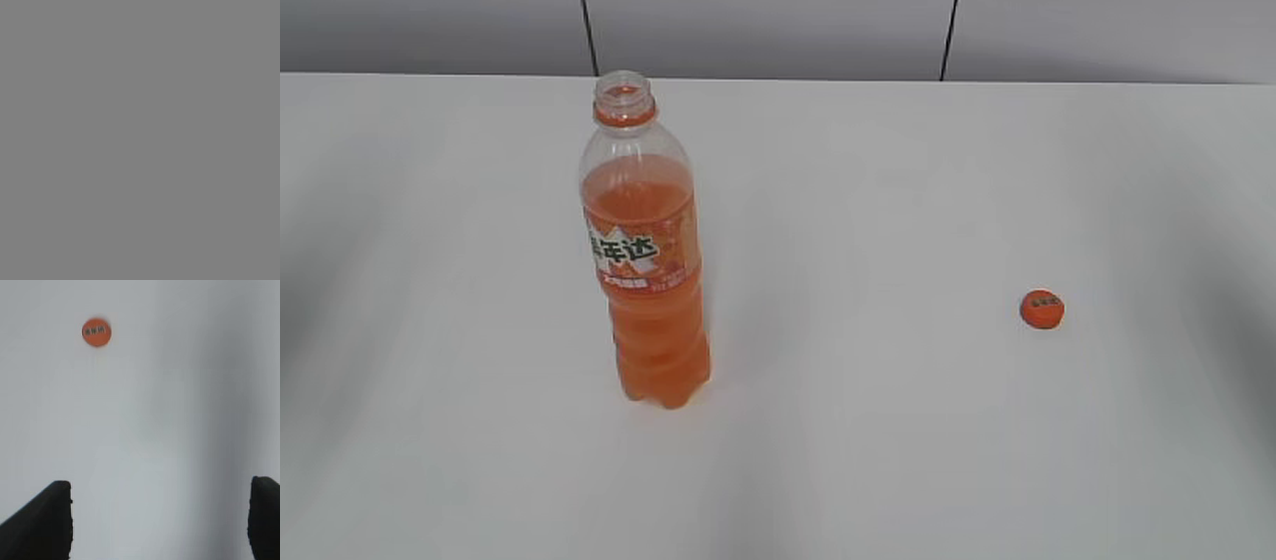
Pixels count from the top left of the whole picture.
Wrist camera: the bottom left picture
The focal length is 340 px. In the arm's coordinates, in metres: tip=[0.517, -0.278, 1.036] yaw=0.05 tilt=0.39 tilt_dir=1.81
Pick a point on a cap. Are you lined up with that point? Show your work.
Cap: at (97, 332)
Spot straight below the gripper: (174, 445)
Offset right in the picture: about -0.088 m
Offset up in the picture: about 0.129 m
Picture right, in the arm's axes = (cos(yaw), sin(yaw)) = (cos(0.05), sin(0.05)) = (0.999, 0.050)
Picture up, in the arm's axes = (-sin(yaw), cos(yaw)) = (-0.050, 0.999)
Move = offset right * picture right + offset up * picture up = -0.088 * (0.999, 0.050) + 0.129 * (-0.050, 0.999) = (-0.094, 0.124) m
New position = tip + move = (0.517, -0.278) + (-0.094, 0.124) = (0.423, -0.154) m
Length of the move = sqrt((-0.094)^2 + 0.124^2) = 0.156 m
Lined up (within 0.02 m)? 0.156 >= 0.02, so no
